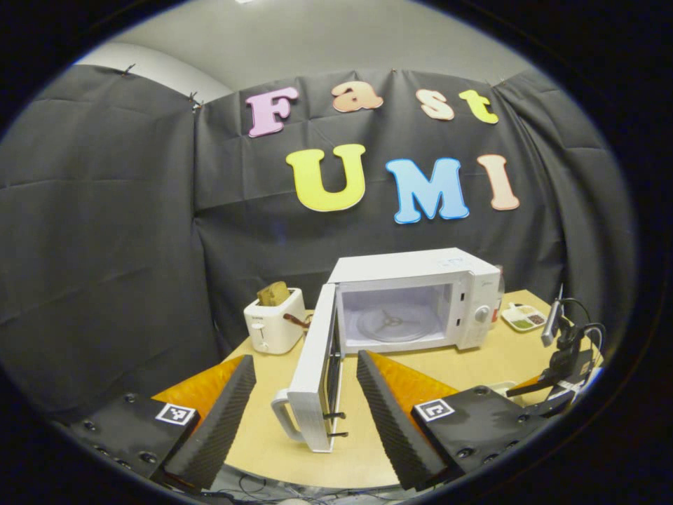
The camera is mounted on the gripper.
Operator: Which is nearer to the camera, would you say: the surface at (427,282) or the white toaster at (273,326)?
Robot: surface at (427,282)
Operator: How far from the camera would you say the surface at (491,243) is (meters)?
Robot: 0.904
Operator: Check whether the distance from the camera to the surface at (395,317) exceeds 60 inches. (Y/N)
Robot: N.
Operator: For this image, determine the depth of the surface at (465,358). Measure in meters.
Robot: 0.474
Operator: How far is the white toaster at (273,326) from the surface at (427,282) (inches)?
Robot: 17.2
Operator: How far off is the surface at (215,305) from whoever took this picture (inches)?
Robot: 38.0
